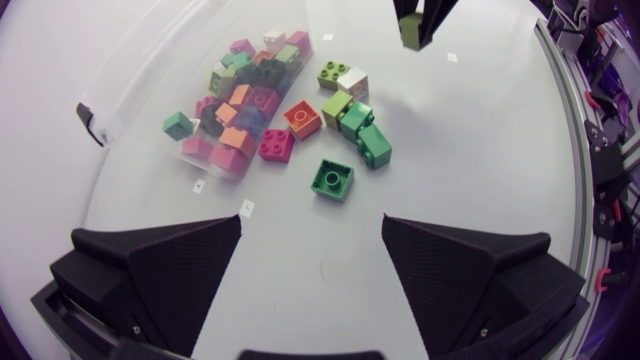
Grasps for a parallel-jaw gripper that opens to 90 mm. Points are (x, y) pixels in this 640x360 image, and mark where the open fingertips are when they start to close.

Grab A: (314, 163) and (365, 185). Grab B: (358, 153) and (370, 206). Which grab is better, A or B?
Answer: A

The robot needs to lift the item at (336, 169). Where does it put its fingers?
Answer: [[310, 175], [359, 193]]

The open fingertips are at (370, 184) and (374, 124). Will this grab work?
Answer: No

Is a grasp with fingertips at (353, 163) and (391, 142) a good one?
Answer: Yes

